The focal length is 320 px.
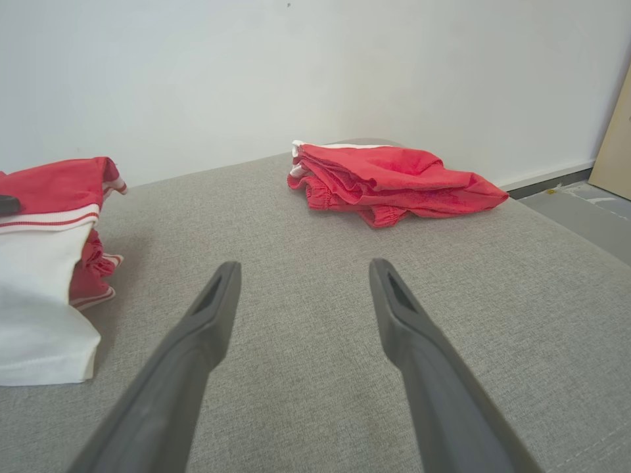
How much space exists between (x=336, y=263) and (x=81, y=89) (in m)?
0.557

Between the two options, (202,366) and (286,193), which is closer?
(202,366)

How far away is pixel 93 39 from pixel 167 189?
0.316m

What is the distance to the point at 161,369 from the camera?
0.218ft

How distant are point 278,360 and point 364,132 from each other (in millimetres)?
616

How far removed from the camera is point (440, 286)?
0.234m

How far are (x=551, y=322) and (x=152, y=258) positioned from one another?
31.5 cm

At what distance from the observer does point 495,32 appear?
0.693 meters

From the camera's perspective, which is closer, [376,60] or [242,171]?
[242,171]

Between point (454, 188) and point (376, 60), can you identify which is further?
point (376, 60)

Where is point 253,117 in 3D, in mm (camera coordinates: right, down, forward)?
(-119, -229, 636)

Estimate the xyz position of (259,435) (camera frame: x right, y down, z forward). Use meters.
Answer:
(-0.030, 0.106, 0.162)

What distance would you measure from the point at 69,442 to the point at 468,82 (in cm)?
86.9

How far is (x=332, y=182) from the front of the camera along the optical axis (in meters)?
0.309

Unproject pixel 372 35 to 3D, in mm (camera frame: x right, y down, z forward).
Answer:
(109, -384, 633)

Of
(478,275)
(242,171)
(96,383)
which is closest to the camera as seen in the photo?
(96,383)

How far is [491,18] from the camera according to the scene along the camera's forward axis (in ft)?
2.223

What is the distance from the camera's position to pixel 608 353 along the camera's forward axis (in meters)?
0.188

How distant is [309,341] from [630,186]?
3.588ft

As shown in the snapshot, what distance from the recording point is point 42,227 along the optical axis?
198mm

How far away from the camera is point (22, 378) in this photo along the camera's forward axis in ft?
0.617

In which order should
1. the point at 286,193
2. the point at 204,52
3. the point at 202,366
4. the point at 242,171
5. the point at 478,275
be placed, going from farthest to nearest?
1. the point at 204,52
2. the point at 242,171
3. the point at 286,193
4. the point at 478,275
5. the point at 202,366

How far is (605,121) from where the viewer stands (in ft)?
2.969
